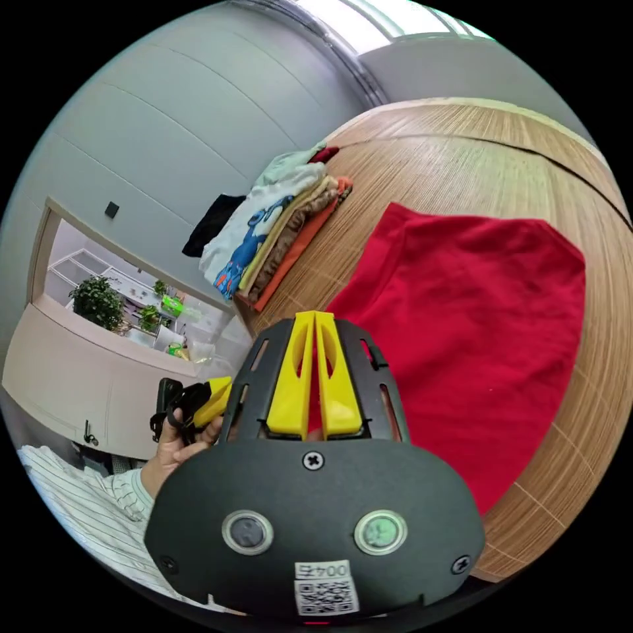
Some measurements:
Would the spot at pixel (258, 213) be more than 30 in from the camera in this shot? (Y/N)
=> N
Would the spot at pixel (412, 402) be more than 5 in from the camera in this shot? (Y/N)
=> Y
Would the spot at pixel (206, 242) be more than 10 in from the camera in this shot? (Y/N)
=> Y
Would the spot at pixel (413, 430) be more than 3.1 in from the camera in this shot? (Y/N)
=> Y
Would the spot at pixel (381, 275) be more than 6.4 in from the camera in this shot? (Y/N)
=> Y
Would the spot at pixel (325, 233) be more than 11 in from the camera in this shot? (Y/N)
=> Y
